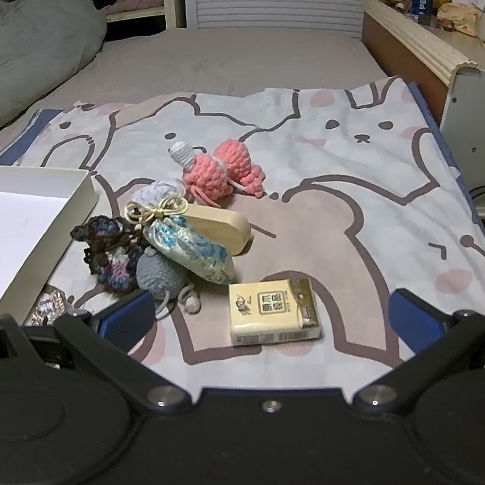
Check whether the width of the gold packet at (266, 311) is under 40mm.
nope
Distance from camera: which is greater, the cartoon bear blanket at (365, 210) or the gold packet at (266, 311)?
the cartoon bear blanket
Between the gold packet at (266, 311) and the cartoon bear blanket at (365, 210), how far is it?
7.4in
